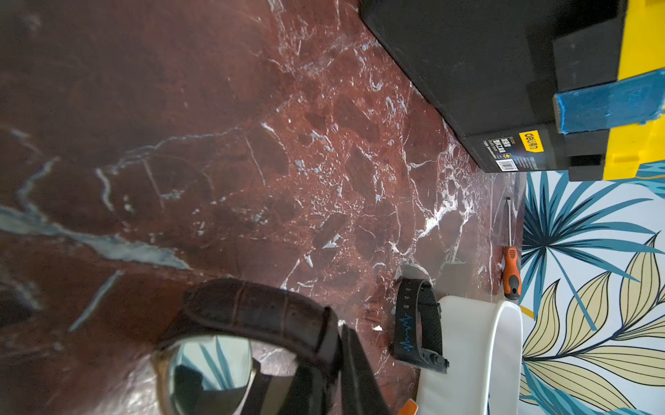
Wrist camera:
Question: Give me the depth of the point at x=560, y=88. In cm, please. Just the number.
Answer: 17.5

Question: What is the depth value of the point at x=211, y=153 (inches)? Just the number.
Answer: 4.3

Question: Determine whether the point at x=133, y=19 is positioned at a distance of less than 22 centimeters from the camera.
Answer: Yes.

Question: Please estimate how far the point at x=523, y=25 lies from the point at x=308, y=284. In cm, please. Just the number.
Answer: 20.6

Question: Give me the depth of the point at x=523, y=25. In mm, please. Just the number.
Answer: 146

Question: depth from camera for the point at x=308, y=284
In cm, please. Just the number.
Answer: 15.0

